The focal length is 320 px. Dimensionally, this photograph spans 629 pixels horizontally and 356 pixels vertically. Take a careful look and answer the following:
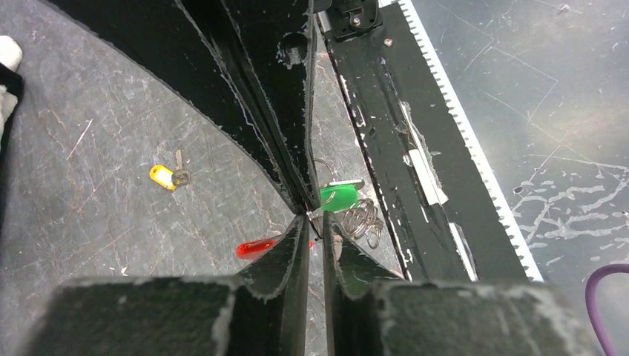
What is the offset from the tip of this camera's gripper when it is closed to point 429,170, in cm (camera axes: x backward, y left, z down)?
(-22.4, -13.0, -2.9)

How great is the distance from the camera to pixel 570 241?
1.074ft

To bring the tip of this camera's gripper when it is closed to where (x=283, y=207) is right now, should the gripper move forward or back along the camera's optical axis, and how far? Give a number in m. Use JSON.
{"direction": "forward", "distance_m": 0.241}

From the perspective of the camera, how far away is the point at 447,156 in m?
0.37

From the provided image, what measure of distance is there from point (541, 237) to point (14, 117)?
756mm

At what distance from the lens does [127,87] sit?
488 millimetres

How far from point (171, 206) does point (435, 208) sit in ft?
1.07

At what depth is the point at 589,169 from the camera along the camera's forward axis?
34.4 centimetres

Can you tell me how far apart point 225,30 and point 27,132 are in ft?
1.98

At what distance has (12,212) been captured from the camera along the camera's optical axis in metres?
0.45

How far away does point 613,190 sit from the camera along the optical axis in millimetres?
334

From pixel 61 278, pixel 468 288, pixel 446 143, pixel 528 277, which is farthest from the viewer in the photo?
pixel 61 278

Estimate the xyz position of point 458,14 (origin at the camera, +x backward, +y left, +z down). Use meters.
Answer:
(-0.428, -0.187, -0.222)

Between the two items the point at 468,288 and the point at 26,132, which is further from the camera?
the point at 26,132

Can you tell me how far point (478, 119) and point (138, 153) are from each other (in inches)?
17.76

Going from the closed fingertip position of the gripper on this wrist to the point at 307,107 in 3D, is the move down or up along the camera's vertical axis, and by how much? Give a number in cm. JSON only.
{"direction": "up", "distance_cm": 4.0}

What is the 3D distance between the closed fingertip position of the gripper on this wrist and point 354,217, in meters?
0.23

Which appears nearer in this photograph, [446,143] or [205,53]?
[205,53]

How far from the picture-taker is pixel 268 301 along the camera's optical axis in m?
0.04

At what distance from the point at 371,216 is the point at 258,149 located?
284mm

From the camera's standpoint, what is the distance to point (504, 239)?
338 mm

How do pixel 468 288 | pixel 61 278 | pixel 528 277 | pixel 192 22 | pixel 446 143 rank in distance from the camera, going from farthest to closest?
pixel 61 278 > pixel 446 143 > pixel 528 277 > pixel 192 22 > pixel 468 288

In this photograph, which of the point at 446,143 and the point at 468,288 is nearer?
the point at 468,288

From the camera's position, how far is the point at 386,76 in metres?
0.42

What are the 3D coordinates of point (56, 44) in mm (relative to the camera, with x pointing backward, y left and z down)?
(-542, 448, -229)

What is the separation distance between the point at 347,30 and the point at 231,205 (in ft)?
0.94

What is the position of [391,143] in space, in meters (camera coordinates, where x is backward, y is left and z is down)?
(-0.391, -0.087, -0.043)
